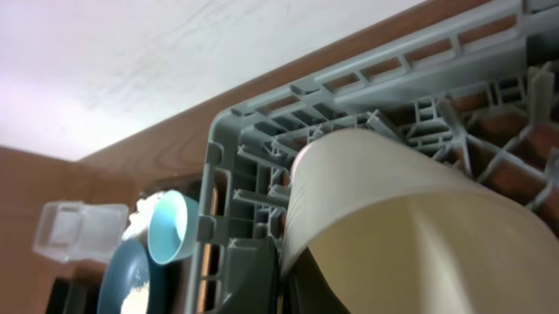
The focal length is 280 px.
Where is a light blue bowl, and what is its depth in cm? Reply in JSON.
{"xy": [173, 223], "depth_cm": 51.1}
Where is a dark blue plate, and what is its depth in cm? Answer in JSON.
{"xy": [133, 269], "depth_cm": 58.2}
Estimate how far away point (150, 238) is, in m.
0.50
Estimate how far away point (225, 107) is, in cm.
54.5
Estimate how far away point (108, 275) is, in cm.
57.2
